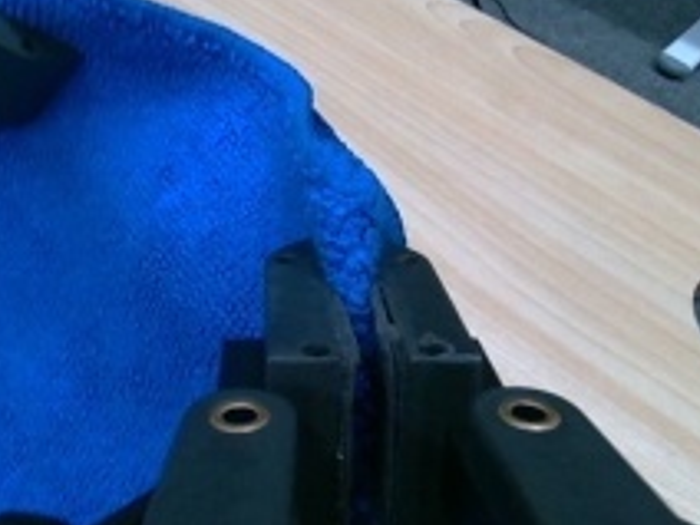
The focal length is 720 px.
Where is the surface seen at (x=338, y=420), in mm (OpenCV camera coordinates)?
(-1, 17, 76)

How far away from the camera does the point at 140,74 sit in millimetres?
128

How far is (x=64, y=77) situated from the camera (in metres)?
0.131

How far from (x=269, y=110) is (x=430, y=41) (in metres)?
0.232

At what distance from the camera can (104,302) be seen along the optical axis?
5.25 inches

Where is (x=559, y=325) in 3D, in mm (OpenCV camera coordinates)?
(68, 21, 245)

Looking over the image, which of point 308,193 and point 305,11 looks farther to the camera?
point 305,11

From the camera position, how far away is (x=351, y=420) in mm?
79

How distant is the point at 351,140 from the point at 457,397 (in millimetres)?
215

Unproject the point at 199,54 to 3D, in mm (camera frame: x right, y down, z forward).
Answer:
(-26, -36, 122)

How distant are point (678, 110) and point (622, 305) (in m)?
1.347

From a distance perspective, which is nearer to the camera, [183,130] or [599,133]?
[183,130]

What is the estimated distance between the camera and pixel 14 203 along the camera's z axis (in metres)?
0.141

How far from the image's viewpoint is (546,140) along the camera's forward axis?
302 millimetres

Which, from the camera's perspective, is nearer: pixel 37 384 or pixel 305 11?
pixel 37 384

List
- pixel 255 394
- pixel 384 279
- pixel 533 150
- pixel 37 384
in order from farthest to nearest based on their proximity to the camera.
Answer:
pixel 533 150, pixel 37 384, pixel 384 279, pixel 255 394

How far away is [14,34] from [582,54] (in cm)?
153.6

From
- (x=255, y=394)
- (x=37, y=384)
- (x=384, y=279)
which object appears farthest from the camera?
(x=37, y=384)

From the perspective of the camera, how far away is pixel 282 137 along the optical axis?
0.117 meters

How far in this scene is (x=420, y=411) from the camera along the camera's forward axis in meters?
0.078

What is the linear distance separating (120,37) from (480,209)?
172 mm

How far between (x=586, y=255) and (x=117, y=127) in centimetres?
18.8

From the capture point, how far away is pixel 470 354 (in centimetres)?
7.8
